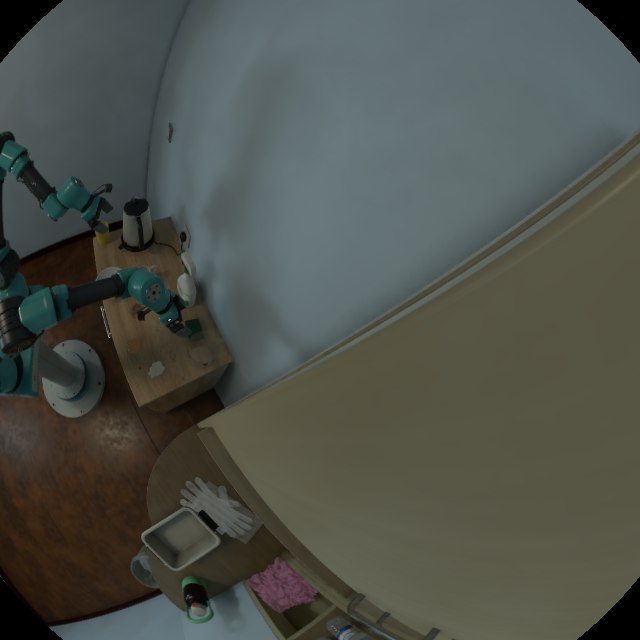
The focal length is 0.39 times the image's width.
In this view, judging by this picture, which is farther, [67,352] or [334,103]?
[67,352]

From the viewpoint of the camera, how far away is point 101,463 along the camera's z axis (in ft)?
3.12

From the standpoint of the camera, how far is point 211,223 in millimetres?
728

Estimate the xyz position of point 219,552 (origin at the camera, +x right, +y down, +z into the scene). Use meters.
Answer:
(-0.404, 0.935, 0.619)

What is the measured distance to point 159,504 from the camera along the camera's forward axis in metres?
0.61

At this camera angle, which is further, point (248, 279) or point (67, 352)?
point (67, 352)

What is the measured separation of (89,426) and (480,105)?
83.41 inches

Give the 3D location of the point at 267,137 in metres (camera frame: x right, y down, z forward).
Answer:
(-0.111, -0.385, 0.415)

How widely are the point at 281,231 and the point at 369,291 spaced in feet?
0.77

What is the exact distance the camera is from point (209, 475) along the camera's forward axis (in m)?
0.77

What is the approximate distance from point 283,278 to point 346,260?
0.19 m

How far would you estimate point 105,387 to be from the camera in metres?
1.18

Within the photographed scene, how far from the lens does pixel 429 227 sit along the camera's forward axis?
0.28 meters

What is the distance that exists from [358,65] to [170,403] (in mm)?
1525

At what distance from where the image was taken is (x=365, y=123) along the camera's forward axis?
0.27 m

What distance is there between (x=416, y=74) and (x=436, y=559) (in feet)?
1.39

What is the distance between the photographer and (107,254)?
82.9 cm

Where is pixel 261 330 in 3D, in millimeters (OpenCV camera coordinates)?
(-171, 31, 710)

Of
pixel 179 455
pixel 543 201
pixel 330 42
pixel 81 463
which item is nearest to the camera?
pixel 543 201

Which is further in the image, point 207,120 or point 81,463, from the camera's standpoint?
point 81,463

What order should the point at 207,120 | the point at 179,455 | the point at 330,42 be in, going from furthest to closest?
1. the point at 179,455
2. the point at 207,120
3. the point at 330,42

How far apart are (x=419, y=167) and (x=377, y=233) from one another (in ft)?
0.38

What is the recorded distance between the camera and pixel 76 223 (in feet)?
3.98
